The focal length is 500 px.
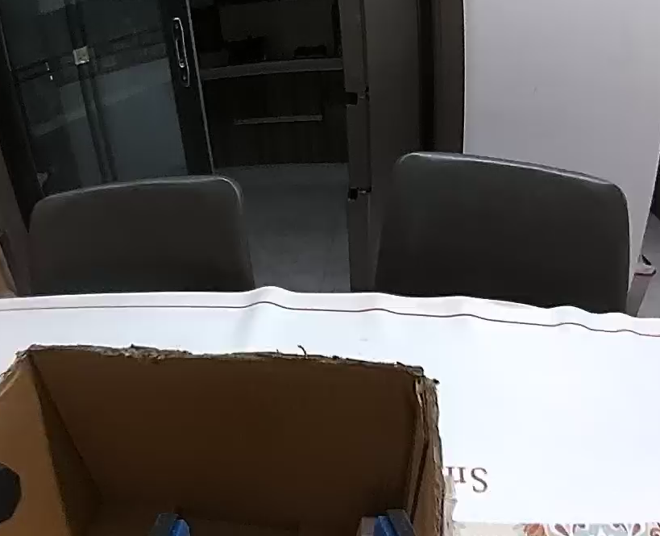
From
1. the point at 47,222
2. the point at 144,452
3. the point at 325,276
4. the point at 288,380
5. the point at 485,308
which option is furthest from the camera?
the point at 325,276

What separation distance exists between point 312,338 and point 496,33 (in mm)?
1024

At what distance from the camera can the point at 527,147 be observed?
1.253 meters

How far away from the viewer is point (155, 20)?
1.285 m

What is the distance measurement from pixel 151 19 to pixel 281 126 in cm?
192.9

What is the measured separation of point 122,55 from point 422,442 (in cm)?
150.9

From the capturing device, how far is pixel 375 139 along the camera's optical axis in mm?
1541

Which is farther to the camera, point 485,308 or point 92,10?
point 92,10

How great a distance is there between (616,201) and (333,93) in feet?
8.695

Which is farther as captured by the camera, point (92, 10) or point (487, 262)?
point (92, 10)

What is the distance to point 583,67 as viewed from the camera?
112.3 cm

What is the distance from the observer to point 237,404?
24.9 centimetres

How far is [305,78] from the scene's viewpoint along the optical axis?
3.051 m

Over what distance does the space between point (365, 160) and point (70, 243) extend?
109.9 cm

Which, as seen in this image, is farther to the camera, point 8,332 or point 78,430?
point 8,332

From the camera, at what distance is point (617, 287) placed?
26.03 inches

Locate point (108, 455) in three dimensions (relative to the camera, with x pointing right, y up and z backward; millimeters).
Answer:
(-146, -118, -286)

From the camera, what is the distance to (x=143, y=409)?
261 mm

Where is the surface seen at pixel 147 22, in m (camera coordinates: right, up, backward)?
(-0.499, 0.763, -1.288)

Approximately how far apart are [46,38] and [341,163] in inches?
86.03

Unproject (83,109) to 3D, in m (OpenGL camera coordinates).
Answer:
(-0.770, 0.566, -1.437)

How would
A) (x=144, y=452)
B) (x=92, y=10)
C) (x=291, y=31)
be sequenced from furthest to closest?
(x=291, y=31) > (x=92, y=10) > (x=144, y=452)

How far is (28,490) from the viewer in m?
0.237
